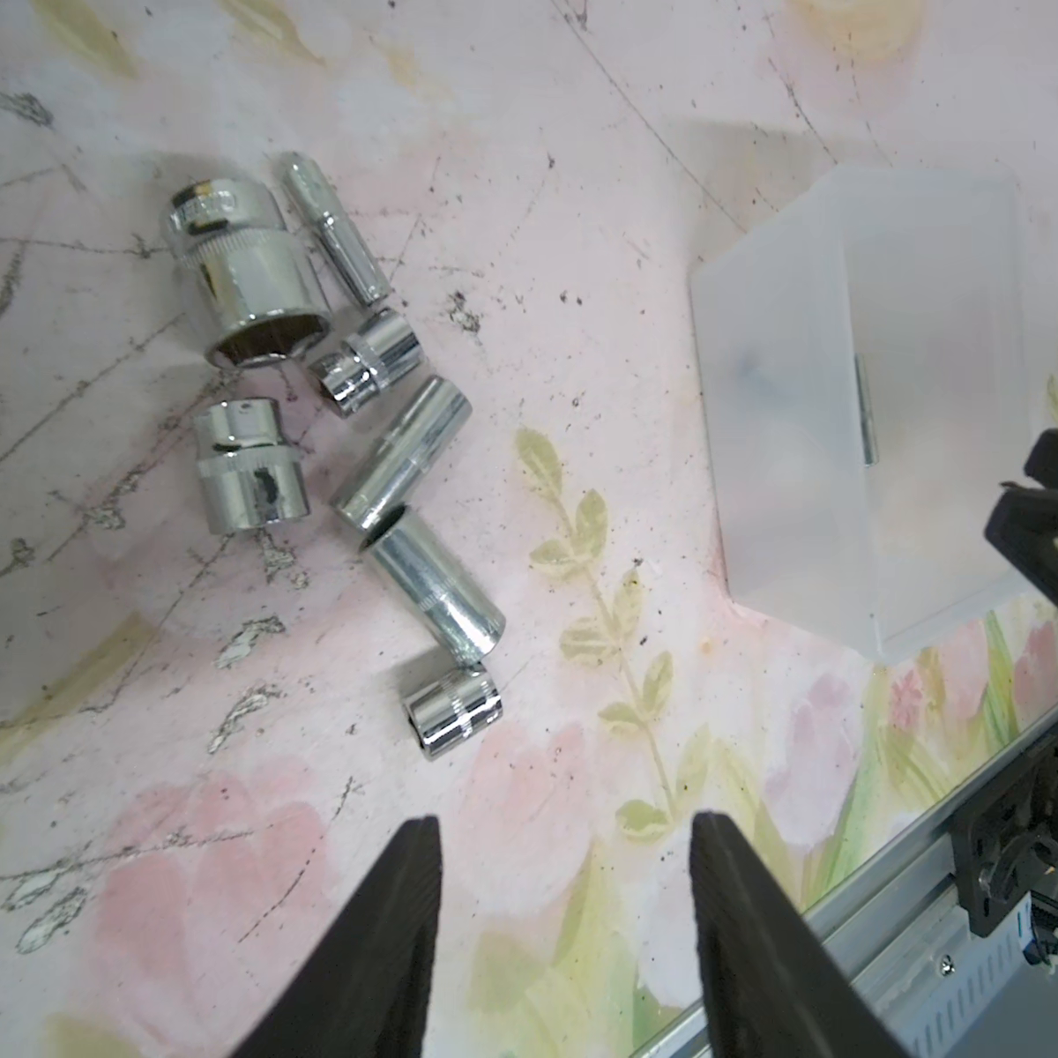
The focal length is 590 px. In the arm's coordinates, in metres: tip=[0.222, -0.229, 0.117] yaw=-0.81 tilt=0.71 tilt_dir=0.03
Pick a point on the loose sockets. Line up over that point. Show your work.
Loose sockets: pixel (402, 452)
Spot straight below the gripper: (413, 712)
Gap right in the image: about -0.005 m
Gap up in the image: about 0.071 m
Image right, in the arm's axes = (cos(yaw), sin(yaw)) = (cos(-0.81), sin(-0.81)) = (0.689, -0.724)
Image up, in the arm's axes = (-sin(yaw), cos(yaw)) = (0.724, 0.689)
Move = gap right * image right + gap up * image up = -0.005 * (0.689, -0.724) + 0.071 * (0.724, 0.689) = (0.048, 0.053) m
Target = tip + move = (0.222, -0.229) + (0.048, 0.053) = (0.270, -0.176) m
Length of the move = sqrt(0.048^2 + 0.053^2) = 0.072 m
Lined up already (within 0.02 m)? 0.072 >= 0.02, so no
